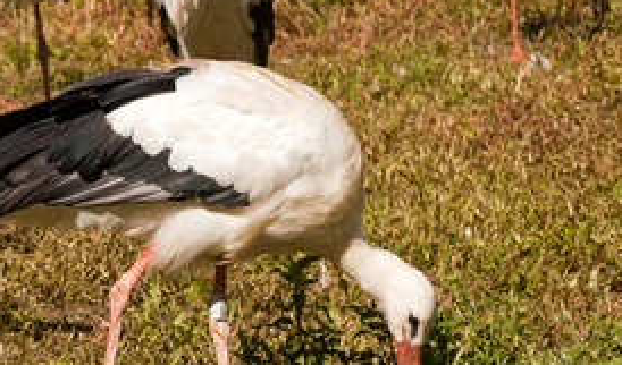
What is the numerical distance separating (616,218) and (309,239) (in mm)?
3976

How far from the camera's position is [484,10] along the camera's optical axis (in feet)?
63.9

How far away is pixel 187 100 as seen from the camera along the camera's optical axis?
10.5 m

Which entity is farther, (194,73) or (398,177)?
(398,177)

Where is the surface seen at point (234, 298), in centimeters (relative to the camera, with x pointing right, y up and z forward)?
(-23, -35, 1299)

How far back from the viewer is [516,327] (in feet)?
36.2

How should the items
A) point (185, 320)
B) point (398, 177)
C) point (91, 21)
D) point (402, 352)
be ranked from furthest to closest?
point (91, 21) → point (398, 177) → point (185, 320) → point (402, 352)

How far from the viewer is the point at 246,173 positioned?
10.2m

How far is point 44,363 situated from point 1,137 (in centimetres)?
142

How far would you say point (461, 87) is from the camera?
17.1m

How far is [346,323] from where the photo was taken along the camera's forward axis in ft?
38.9

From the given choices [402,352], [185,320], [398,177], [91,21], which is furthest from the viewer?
[91,21]

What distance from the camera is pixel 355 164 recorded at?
34.2ft

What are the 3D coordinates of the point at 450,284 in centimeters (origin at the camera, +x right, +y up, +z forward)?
(40, -29, 1233)

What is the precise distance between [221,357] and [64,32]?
935 centimetres

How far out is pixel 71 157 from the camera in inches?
409

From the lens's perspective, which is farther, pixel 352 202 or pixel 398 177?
pixel 398 177

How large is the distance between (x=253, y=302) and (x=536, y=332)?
1201 millimetres

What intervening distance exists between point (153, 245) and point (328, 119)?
1.81ft

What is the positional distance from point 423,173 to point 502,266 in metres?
1.84

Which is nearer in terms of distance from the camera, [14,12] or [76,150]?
[76,150]

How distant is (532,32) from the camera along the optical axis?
62.9 feet

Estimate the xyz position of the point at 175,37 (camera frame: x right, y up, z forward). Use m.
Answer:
(-0.54, 0.58, 17.17)
